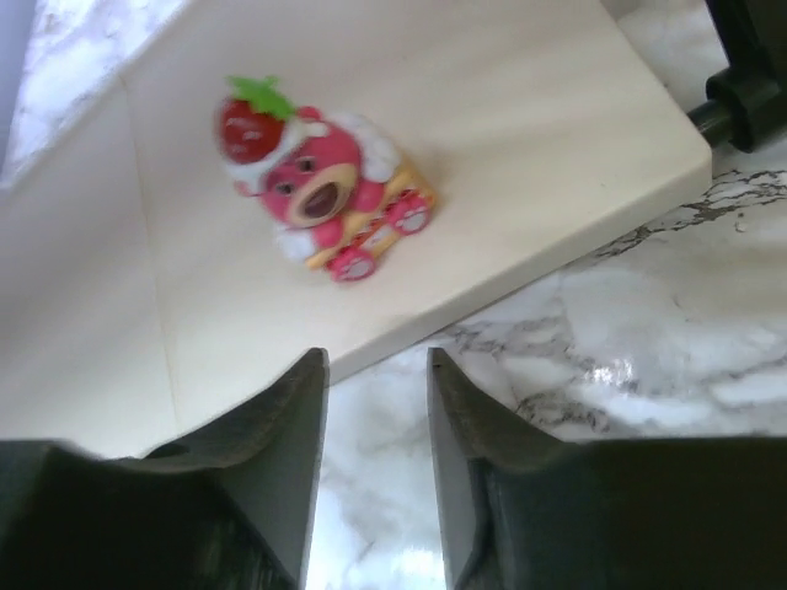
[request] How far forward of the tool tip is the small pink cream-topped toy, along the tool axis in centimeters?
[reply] Looks like 4.0 cm.
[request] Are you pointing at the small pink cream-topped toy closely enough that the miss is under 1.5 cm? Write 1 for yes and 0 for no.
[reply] 0
